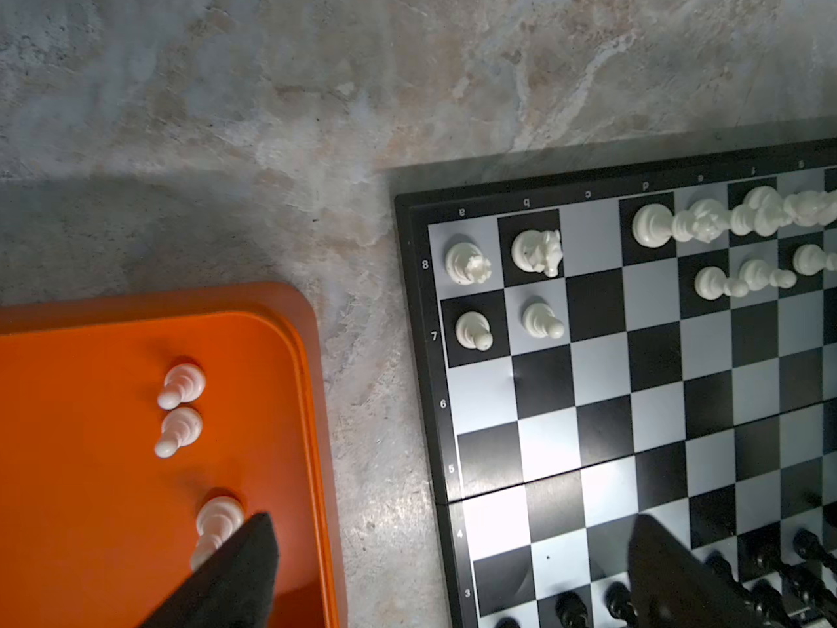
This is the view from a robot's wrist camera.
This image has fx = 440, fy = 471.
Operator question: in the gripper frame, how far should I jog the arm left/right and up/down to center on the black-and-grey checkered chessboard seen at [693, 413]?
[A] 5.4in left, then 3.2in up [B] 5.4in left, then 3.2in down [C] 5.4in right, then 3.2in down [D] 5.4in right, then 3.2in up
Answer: [C]
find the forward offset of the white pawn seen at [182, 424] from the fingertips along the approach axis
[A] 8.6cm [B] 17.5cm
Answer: [A]
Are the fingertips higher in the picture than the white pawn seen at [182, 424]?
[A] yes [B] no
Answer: [B]
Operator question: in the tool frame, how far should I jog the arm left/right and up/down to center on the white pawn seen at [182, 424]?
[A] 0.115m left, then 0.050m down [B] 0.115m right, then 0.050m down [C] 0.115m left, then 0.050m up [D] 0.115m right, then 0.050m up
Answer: [A]
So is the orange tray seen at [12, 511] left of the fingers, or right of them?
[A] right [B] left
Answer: [B]
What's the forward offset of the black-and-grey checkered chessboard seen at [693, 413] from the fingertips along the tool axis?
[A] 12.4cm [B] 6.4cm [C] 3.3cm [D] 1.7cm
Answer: [A]
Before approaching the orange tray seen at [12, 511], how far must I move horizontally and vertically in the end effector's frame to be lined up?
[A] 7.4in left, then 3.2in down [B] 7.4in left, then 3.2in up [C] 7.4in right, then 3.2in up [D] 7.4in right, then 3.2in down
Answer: [A]
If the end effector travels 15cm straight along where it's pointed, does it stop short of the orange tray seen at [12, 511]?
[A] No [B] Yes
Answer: [A]
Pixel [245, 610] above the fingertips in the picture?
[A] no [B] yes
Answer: [A]
